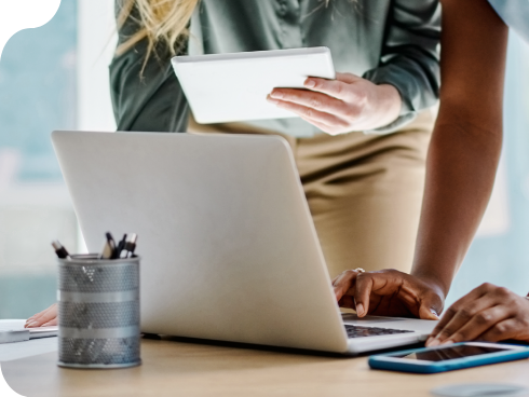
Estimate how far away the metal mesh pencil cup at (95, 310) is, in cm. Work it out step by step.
Edge pixels: (95, 253), (95, 368)
Physical size parallel to the image plane ≈ 10.4 cm
Size in the image = 368 - 253 = 115 px
Focal length ≈ 2190 px
Depth = focal length * physical size / size in the image = 2190 * 10.4 / 115 = 198.1 cm
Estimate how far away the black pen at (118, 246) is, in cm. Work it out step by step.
Edge pixels: (125, 233), (114, 259)
Physical size parallel to the image plane ≈ 2.6 cm
Size in the image = sqrt((125 - 114)^2 + (259 - 233)^2) = 28 px
Depth = focal length * physical size / size in the image = 2190 * 2.6 / 28 = 203.4 cm
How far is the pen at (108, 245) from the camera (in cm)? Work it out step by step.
Edge pixels: (110, 232), (104, 259)
Physical size parallel to the image plane ≈ 2.6 cm
Size in the image = sqrt((110 - 104)^2 + (259 - 232)^2) = 28 px
Depth = focal length * physical size / size in the image = 2190 * 2.6 / 28 = 203.4 cm
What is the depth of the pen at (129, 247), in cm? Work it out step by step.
Edge pixels: (129, 233), (126, 258)
Physical size parallel to the image plane ≈ 2.3 cm
Size in the image = sqrt((129 - 126)^2 + (258 - 233)^2) = 25 px
Depth = focal length * physical size / size in the image = 2190 * 2.3 / 25 = 201.5 cm
